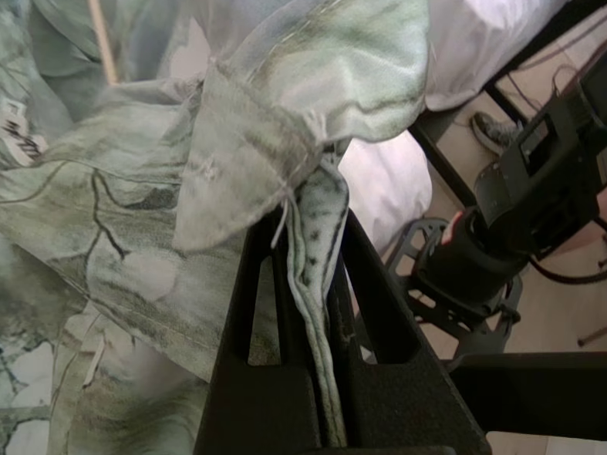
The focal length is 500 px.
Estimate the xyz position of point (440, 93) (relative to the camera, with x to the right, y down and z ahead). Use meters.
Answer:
(0.290, -0.287, 1.115)

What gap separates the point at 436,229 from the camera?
0.602m

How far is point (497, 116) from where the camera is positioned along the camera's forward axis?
180.2 cm

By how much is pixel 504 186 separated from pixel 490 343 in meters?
0.180

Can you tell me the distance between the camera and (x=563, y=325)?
1.650 meters

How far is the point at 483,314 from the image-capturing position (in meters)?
0.540

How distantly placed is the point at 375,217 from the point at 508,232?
141mm

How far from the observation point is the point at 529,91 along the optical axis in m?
1.949

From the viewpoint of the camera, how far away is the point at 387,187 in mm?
575

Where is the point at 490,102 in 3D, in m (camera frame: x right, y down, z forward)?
(0.650, -0.437, 1.838)

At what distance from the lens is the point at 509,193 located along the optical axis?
440 millimetres

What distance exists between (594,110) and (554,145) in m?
0.038

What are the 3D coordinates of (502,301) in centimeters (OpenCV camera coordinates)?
(21.2, 8.1, 56.0)

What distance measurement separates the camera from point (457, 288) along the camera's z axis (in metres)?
0.529

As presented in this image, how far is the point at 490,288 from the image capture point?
20.52 inches

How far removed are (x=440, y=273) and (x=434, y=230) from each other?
7.7cm

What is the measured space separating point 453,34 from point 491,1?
8.1cm
